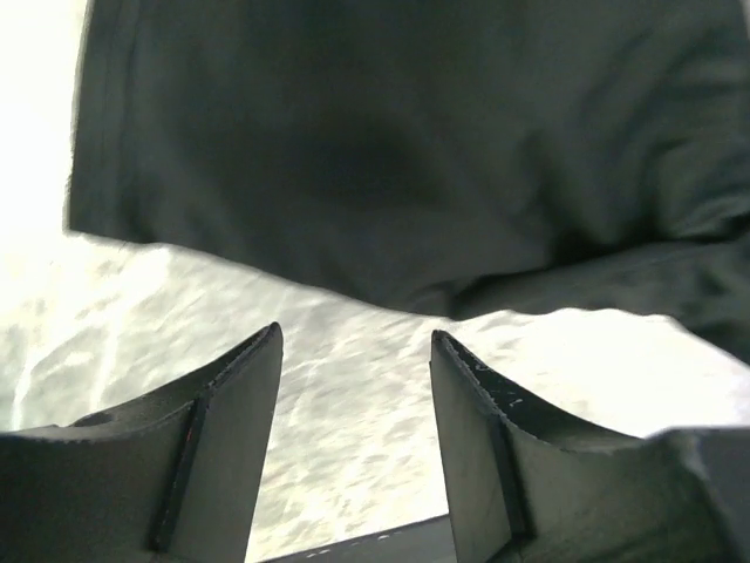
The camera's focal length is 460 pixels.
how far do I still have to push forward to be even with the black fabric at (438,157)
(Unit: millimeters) About 101 mm.
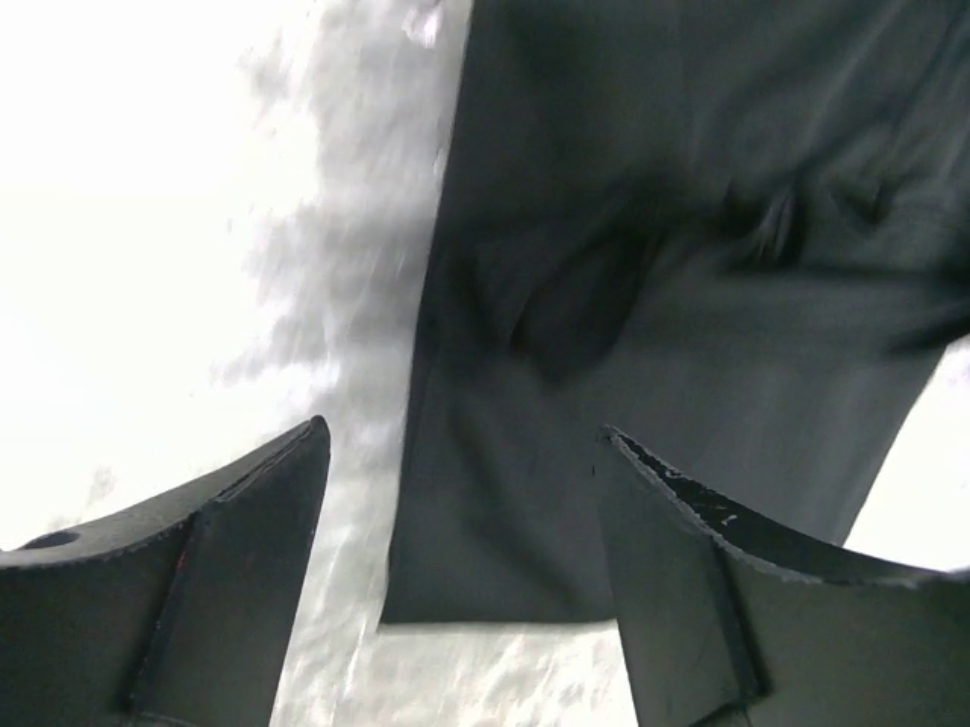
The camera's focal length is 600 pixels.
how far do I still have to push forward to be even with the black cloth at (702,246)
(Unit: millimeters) About 89 mm.
